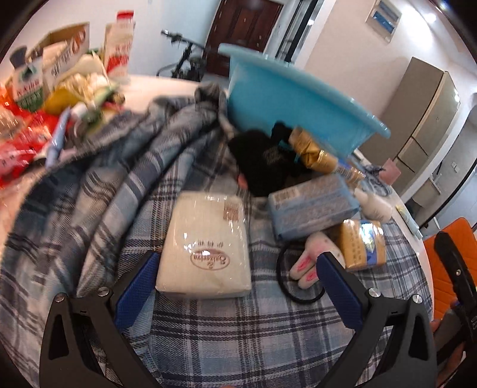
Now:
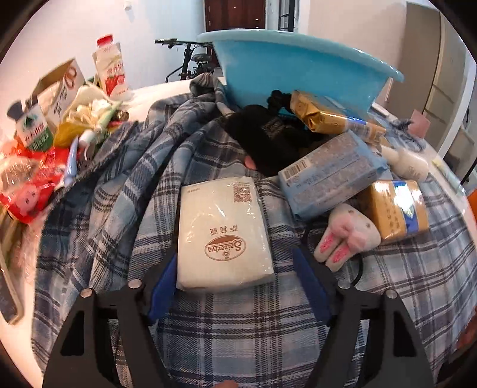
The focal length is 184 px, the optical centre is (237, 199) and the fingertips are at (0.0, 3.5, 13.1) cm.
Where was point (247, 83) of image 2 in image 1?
[253, 106]
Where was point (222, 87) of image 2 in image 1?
[226, 102]
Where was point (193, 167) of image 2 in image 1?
[190, 174]
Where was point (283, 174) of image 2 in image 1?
[273, 197]
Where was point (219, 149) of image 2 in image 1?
[215, 161]
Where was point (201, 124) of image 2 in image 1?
[203, 134]
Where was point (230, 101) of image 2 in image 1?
[230, 116]
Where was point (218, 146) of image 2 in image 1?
[215, 158]
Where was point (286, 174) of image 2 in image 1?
[276, 198]
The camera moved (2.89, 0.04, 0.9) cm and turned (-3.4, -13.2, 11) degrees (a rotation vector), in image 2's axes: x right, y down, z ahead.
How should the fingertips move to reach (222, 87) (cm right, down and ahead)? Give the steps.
Match in image 1: (226, 102)
Lens distortion: too large to triangulate
Depth ≈ 20.6 cm
Right of the camera ≈ -1.9 cm
Down from the camera ≈ -14.5 cm
Offset = (right, down, depth) − fingertips = (-1.9, -14.5, 20.6) − (0.0, 3.5, 13.1) = (-1.9, -18.0, 7.5) cm
Between the fingers? no
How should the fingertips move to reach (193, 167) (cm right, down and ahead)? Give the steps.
Match in image 1: (190, 174)
Lens distortion: small
With the camera's turn undone = (190, 174) rotated by (3.4, 13.2, -11) degrees = (228, 169)
Parallax in x = 228 − 193 = 35 px
Pixels from centre = 228 − 237 = -9 px
Depth = (focal length × move right − pixels from centre × move ahead) ÷ parallax = (184 × 2.89 − (-9) × 0.9) ÷ 35 = (531.76 − (-8.1)) ÷ 35 = 539.86 ÷ 35 = 15.4 cm
Right of the camera ≈ -3.8 cm
Down from the camera ≈ -2.8 cm
Offset = (right, down, depth) − fingertips = (-3.8, -2.8, 15.4) − (0.0, 3.5, 13.1) = (-3.8, -6.3, 2.3) cm
Between the fingers? no
